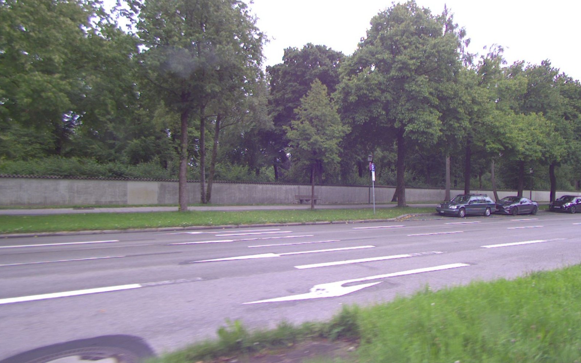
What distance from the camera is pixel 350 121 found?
77.2 feet

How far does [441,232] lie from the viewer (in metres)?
12.2

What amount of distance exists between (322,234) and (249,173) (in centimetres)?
2176

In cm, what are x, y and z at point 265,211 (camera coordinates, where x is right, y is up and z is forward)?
(-132, -150, 1896)

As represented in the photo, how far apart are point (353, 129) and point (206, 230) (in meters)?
14.0

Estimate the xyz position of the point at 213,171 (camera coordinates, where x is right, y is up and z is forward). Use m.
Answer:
(-6.69, 0.84, 31.86)

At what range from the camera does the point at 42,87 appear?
41.6 feet

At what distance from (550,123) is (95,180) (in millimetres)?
34082

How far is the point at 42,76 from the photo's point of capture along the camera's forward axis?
41.4ft

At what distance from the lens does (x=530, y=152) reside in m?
25.3

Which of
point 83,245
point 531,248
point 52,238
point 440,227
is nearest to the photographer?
point 531,248

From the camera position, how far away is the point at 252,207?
21.1 metres

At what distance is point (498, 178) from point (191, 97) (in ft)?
172

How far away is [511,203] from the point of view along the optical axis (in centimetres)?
2596

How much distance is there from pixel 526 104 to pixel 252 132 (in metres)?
26.5

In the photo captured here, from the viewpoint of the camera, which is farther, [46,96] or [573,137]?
[573,137]

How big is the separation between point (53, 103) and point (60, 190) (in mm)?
11138

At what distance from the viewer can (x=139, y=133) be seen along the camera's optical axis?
39.1 meters

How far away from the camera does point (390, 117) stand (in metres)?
25.7

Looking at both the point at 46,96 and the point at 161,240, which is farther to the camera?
the point at 46,96

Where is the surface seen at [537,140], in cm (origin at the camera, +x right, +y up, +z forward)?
(1879, 298, 2647)

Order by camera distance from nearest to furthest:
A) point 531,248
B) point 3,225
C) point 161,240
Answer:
1. point 531,248
2. point 161,240
3. point 3,225

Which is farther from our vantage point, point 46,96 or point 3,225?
point 46,96
